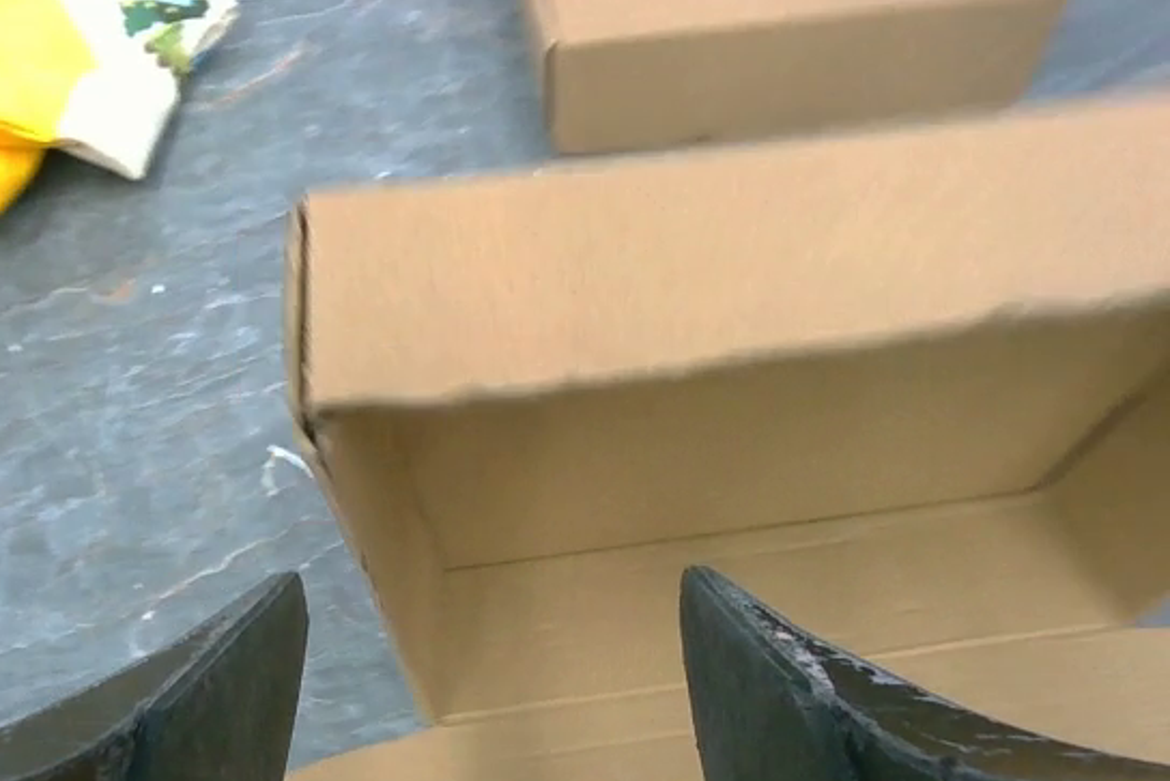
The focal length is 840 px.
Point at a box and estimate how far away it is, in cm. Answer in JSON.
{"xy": [669, 57], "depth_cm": 41.1}
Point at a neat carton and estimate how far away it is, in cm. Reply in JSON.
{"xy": [719, 416], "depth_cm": 25.0}
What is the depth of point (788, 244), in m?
0.162
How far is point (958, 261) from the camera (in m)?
0.158
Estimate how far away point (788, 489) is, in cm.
30.0
